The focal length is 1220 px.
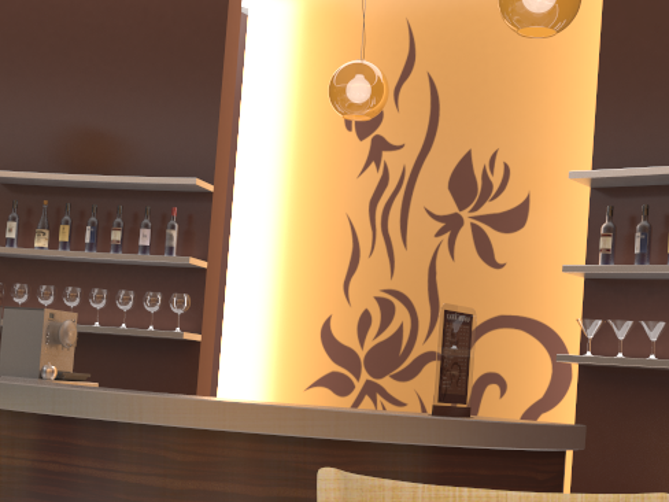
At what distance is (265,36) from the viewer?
7.96 meters

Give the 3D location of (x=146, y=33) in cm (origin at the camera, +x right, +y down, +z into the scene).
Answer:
(-113, -129, 728)

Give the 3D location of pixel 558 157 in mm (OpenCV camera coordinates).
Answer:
(1253, -523, 6938)

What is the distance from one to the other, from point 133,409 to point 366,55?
4011 mm

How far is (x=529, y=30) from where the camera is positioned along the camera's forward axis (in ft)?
15.0

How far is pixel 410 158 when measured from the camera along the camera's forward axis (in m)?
7.36

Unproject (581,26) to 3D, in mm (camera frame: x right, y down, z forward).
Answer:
(1382, -1251, 6982)

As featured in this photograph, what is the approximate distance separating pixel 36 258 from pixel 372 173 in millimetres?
2094

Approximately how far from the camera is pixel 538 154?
6999mm

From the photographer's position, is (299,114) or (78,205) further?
(299,114)

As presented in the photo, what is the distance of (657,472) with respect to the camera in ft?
18.5

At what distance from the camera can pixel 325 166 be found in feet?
25.0

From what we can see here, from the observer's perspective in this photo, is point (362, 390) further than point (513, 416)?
Yes

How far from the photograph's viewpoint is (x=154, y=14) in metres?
7.29

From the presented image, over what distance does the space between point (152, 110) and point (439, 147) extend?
171 centimetres

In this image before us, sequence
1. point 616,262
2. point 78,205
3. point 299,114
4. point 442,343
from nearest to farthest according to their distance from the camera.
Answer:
point 442,343
point 616,262
point 78,205
point 299,114

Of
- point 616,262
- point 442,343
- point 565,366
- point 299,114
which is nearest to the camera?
point 442,343

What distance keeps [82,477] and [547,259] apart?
3.49 meters

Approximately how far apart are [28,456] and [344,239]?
3.50 meters

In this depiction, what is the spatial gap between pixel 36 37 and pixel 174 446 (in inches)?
159

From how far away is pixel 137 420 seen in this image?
13.4 feet

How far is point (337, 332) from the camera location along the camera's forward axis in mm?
7432

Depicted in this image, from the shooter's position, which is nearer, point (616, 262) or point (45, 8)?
point (616, 262)
